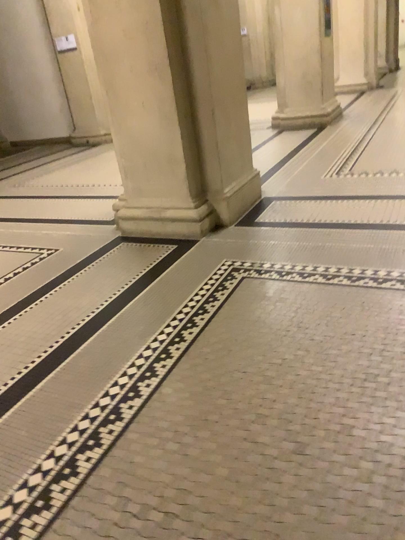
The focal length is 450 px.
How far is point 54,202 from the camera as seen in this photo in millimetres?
4805

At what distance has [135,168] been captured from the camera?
3273mm

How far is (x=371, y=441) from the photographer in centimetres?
138

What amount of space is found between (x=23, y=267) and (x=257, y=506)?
249 cm

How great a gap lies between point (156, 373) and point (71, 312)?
806mm

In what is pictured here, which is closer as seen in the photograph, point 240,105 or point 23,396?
point 23,396

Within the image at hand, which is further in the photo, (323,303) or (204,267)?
(204,267)

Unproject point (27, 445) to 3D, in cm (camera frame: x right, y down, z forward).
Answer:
(-61, 64, 158)

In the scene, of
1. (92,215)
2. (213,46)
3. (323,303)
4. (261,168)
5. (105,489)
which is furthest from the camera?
(261,168)

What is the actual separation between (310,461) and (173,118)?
7.58ft

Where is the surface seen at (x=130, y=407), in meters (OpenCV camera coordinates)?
(-0.27, 0.54, 1.69)

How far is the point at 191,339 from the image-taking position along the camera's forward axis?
2031 millimetres

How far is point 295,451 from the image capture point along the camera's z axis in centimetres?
138

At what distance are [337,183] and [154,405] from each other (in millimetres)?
2834

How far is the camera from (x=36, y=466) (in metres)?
1.48

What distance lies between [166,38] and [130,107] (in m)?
0.50

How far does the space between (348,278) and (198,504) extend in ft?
4.68

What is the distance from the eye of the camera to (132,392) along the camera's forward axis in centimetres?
176

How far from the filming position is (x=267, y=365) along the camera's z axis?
1.79 meters

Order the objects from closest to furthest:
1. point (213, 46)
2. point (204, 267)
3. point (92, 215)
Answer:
point (204, 267) < point (213, 46) < point (92, 215)

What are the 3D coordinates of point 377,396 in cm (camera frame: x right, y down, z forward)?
(61, 46, 154)

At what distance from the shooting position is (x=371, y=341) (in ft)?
5.99

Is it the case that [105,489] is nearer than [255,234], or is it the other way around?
[105,489]
